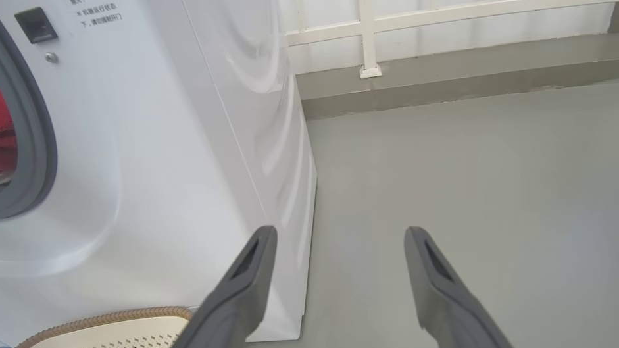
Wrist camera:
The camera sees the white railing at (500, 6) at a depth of 103.0 centimetres.
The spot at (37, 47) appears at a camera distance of 25.8 centimetres.
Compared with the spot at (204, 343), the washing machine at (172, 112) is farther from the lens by 19.4 centimetres.
